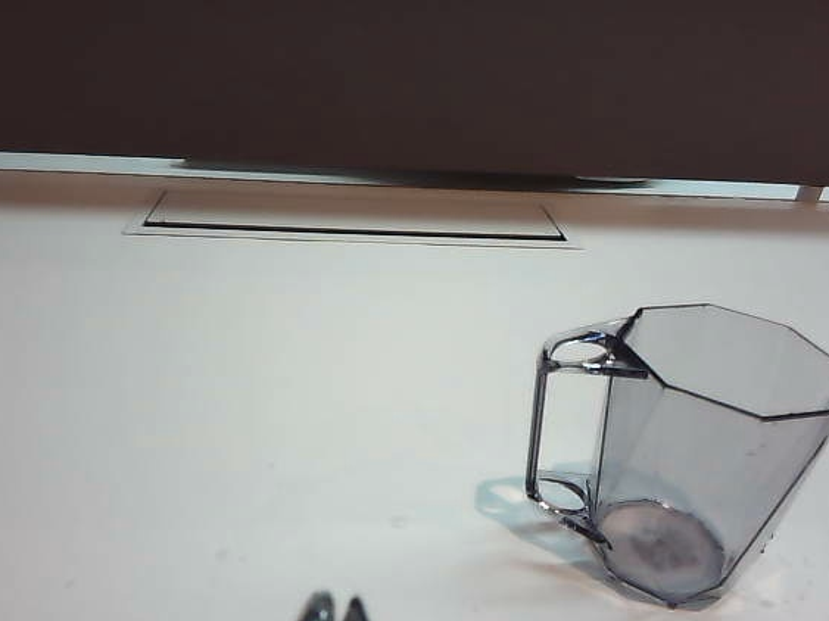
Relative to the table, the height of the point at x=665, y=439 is 83 millimetres.
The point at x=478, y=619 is 0 millimetres above the table.
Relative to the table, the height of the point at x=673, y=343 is 88 millimetres.
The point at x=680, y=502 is 58 millimetres above the table.
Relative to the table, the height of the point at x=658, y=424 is 88 millimetres.
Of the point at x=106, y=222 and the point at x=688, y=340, the point at x=688, y=340 is higher.
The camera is 227 millimetres above the table.
